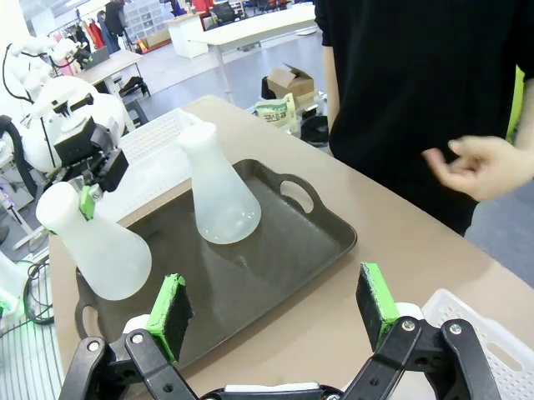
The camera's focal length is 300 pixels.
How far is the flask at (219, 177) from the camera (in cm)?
42.7
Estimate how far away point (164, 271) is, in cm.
44.5
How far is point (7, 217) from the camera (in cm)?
234.0
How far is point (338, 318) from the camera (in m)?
0.346
